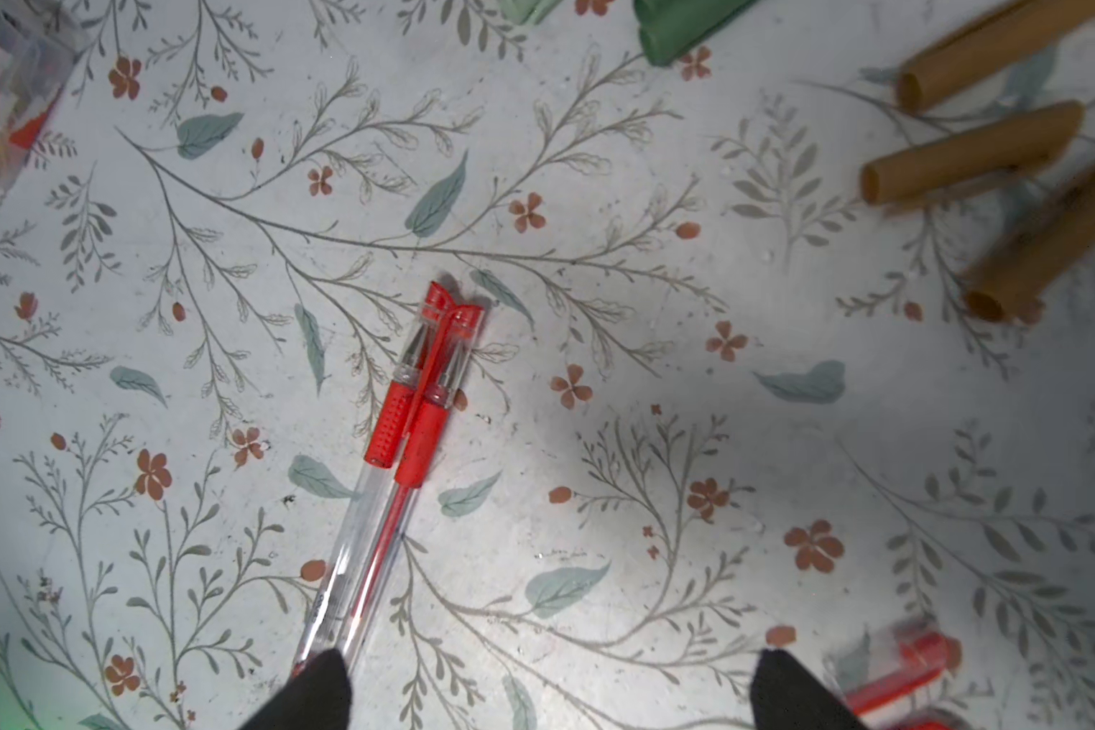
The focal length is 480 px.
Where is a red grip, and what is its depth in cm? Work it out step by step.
Position in the image: (387, 434)
Endpoints: (376, 465), (405, 385)
Apparent size = √((405 − 376)² + (465 − 385)²) = 85 px
Actual size ≈ 2.9 cm
Distance = focal length × actual size ÷ apparent size = 480 × 2.9 ÷ 85 = 16.4 cm
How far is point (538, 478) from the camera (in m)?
0.172
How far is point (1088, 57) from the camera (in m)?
0.150
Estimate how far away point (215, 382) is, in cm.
19.7
